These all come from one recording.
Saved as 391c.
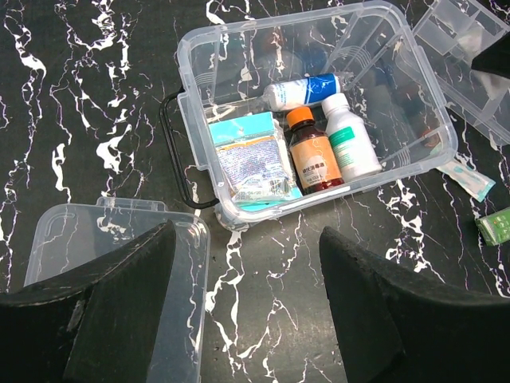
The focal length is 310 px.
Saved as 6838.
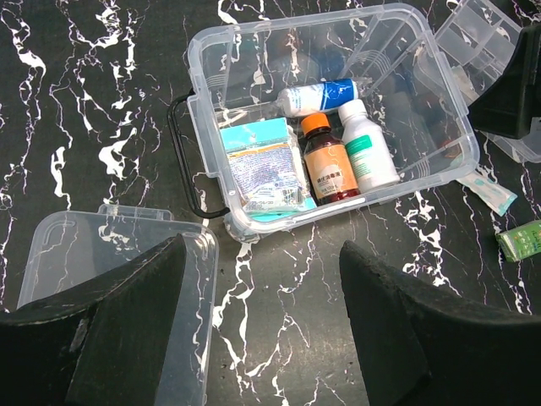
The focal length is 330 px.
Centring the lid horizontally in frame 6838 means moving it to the left.
